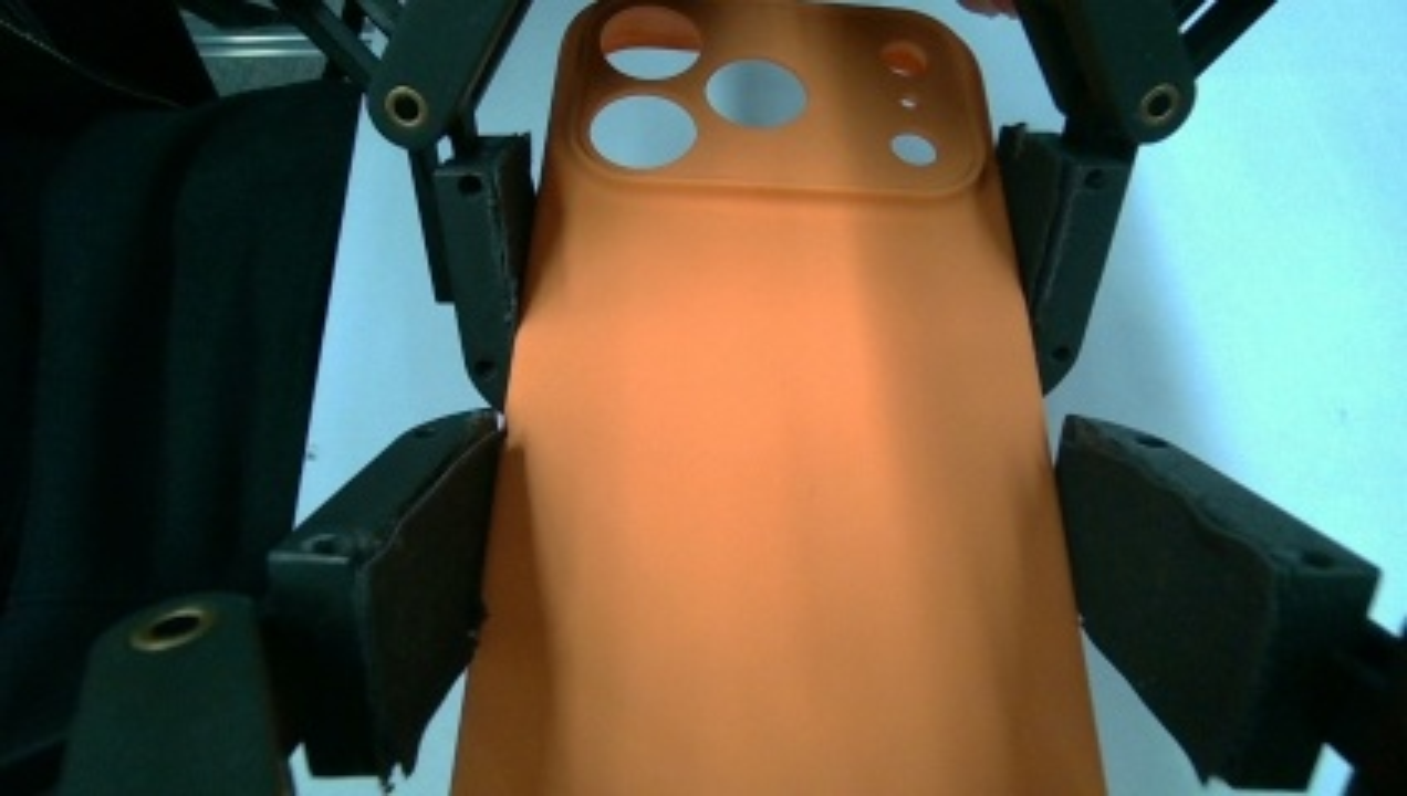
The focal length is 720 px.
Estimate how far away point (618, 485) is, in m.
0.08
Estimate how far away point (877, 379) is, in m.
0.09
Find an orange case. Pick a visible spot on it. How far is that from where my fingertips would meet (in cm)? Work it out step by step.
Where the fingertips would meet: at (760, 440), depth ≈ 11.2 cm
Orange case: at (784, 625), depth ≈ 8.0 cm
Forward = object depth - fingertip depth = 8.0 - 11.2 = -3.2 cm
Right of the fingertips ≈ 0.0 cm
Down from the fingertips ≈ 1.9 cm
Total distance = √(forward² + right² + down²) = √((-3.2)² + 0.0² + 1.9²) = 3.7 cm
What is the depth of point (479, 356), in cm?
10.8
